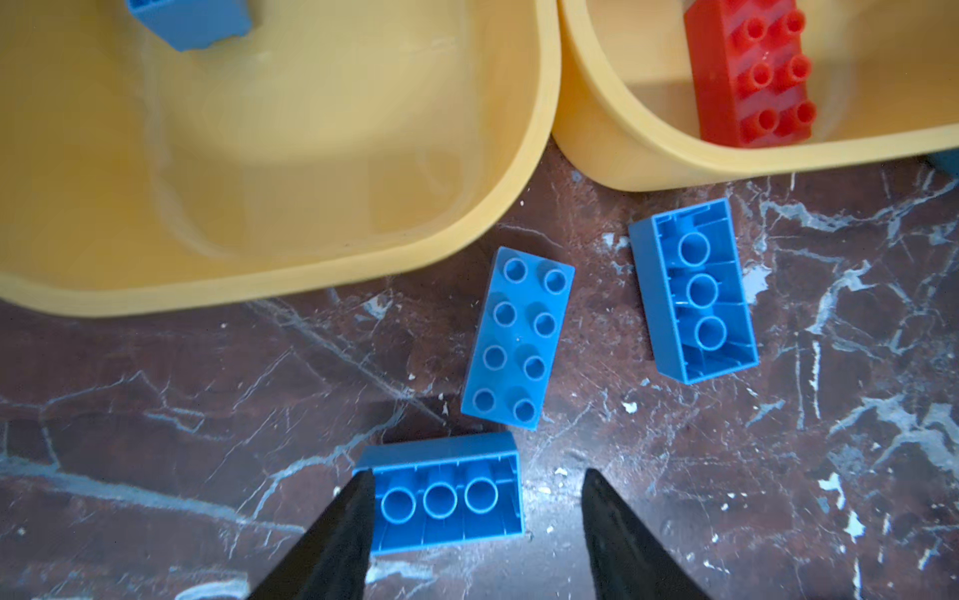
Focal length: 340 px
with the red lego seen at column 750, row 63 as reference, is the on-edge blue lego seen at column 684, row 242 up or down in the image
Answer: down
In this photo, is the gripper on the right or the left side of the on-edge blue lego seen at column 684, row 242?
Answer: left
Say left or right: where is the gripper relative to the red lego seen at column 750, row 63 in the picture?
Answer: left
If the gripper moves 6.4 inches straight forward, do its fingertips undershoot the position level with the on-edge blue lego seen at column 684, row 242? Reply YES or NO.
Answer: NO
